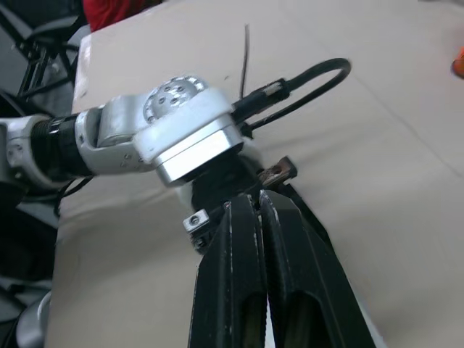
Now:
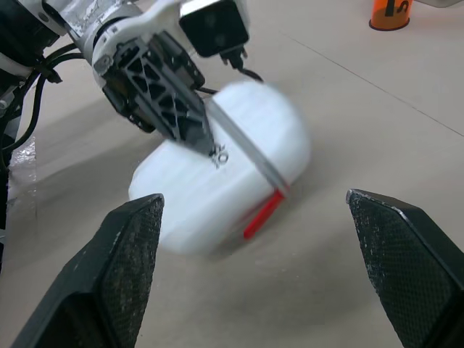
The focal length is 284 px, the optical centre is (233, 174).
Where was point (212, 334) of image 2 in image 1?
out of view
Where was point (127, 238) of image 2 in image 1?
on the gripper
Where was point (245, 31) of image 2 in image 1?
moved
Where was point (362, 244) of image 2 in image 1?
on the gripper
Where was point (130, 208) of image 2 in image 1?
on the gripper
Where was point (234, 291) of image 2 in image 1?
out of view
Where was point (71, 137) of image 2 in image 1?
hidden
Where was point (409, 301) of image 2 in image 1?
on the gripper
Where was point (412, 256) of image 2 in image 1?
on the gripper
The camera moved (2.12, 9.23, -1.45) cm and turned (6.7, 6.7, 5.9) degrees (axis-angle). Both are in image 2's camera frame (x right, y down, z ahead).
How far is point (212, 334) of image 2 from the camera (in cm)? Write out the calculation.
In image 1: out of view, so can't triangulate
Estimated depth ≈ 16.2 cm
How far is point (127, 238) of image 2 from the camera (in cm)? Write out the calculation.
In image 1: it moves with the camera, so can't triangulate
Estimated depth ≈ 6.9 cm
